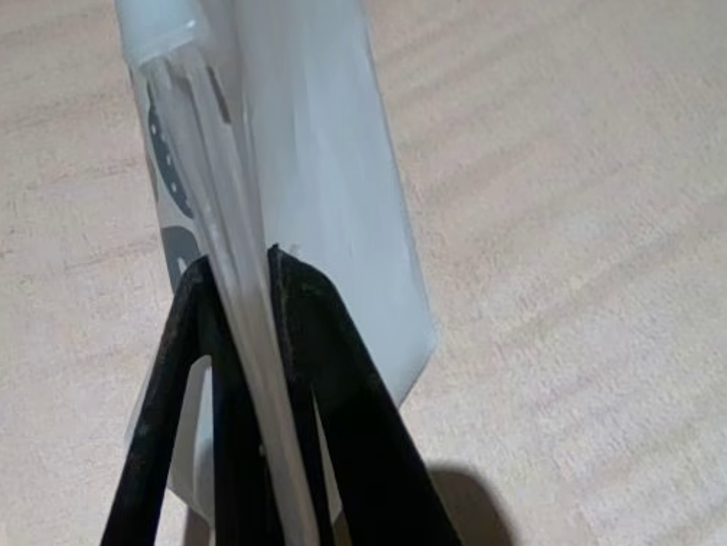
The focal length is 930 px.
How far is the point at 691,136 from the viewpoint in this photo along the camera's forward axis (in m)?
0.178

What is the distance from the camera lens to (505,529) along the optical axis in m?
0.155

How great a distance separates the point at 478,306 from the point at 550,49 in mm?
51

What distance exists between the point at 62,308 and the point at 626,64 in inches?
4.37

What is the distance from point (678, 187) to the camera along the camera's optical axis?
17.5 centimetres

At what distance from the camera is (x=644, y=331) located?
166mm

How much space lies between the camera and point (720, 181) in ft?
0.574

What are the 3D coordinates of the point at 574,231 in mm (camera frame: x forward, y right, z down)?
(172, 35, -7)

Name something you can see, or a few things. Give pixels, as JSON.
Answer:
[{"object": "strip", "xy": [241, 224]}]

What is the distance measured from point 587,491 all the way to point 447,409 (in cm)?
2.5

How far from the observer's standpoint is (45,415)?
0.152 metres

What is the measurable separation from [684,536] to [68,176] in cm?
12.1

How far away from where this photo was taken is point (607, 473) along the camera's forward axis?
159 millimetres

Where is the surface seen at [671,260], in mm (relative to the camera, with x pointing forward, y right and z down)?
(170, 51, -2)

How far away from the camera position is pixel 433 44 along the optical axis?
0.597ft
